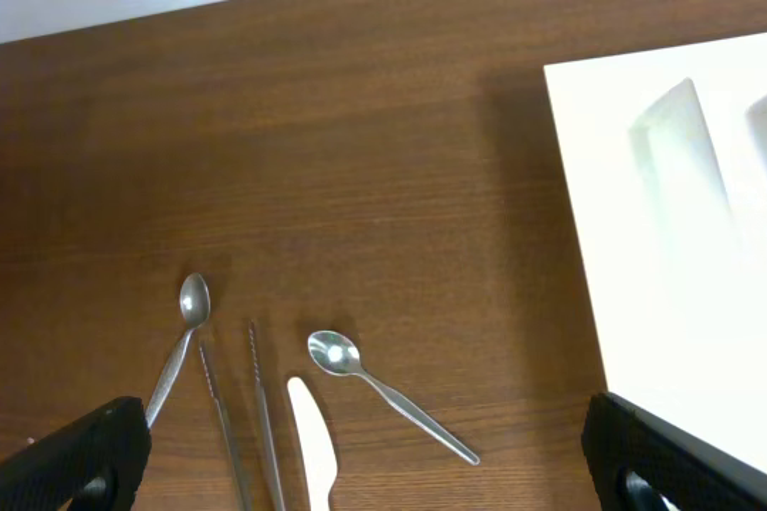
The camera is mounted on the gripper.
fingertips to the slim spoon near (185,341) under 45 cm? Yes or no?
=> Yes
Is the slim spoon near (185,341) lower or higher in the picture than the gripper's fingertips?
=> Higher
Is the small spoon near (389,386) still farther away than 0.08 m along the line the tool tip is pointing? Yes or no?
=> Yes
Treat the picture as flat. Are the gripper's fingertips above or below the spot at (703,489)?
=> Above
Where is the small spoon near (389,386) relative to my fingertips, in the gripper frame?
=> Right: 0.5 in, down: 6.0 in and forward: 7.1 in
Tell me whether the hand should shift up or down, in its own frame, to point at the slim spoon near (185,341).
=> Down
